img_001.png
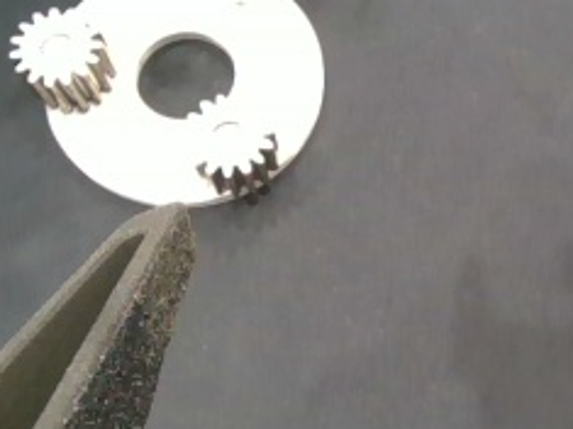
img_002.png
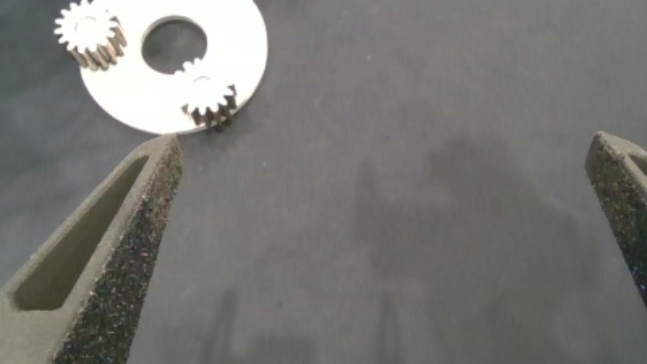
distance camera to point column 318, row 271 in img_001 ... 384 millimetres
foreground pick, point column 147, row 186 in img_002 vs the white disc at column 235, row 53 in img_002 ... point column 147, row 186 in img_002
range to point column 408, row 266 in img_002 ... 366 millimetres
